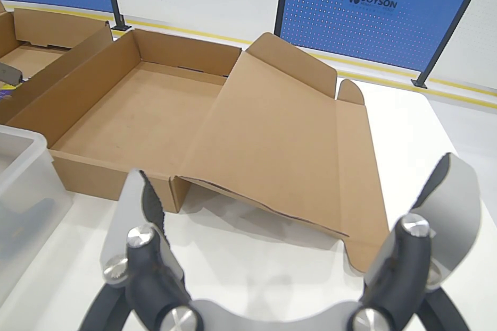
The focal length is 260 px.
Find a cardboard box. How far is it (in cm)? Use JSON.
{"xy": [266, 137], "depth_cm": 35.2}
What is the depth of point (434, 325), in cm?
7.4
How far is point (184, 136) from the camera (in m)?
0.39
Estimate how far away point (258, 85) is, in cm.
41.9
